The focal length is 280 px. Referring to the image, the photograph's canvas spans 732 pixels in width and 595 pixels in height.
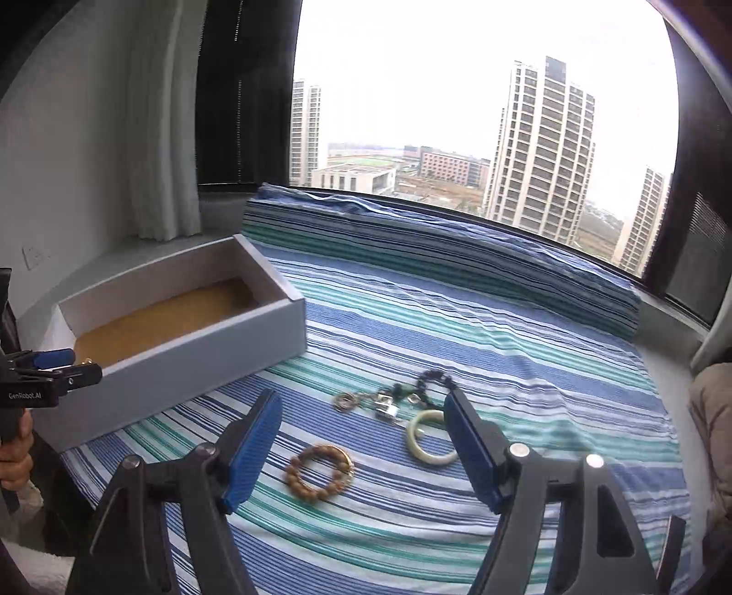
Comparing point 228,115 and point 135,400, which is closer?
point 135,400

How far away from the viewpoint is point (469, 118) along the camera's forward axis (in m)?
0.60

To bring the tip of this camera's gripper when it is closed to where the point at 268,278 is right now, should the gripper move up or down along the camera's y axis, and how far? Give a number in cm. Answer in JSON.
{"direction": "up", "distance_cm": 9.5}

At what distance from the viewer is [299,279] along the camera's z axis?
24.32 inches

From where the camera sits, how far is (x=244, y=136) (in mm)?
780

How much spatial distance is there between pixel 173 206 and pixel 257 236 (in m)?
0.37

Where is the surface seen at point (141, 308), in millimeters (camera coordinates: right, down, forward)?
(-487, -15, 482)

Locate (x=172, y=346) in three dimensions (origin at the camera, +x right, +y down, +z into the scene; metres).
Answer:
(-0.230, 0.038, 0.284)

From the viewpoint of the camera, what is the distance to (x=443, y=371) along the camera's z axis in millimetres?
418

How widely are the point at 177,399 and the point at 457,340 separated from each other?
0.47 metres

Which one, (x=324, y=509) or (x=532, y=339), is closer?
(x=324, y=509)

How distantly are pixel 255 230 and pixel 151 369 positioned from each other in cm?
59.6

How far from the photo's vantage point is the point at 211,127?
77.6cm

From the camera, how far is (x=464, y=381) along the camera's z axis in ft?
1.35

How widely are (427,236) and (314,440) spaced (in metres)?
0.52

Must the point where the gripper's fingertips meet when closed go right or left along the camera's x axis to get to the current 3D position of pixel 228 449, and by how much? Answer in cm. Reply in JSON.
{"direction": "left", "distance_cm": 4.3}

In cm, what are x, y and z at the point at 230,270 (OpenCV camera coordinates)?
(-30.1, -10.4, 59.2)

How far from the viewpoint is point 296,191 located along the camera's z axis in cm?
77.1

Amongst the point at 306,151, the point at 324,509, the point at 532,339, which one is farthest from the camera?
the point at 306,151

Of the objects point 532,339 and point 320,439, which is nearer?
point 320,439

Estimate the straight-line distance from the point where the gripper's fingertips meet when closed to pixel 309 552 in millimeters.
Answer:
221

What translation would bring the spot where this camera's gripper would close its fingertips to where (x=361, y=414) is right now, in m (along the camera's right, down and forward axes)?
(-0.002, 0.094, 0.226)

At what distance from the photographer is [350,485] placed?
0.27 meters

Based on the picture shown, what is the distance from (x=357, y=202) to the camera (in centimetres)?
69.6

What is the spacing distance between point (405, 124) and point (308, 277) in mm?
523

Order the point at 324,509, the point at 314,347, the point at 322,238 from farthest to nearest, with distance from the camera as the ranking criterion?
1. the point at 322,238
2. the point at 314,347
3. the point at 324,509

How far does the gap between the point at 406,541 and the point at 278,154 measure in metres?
1.01
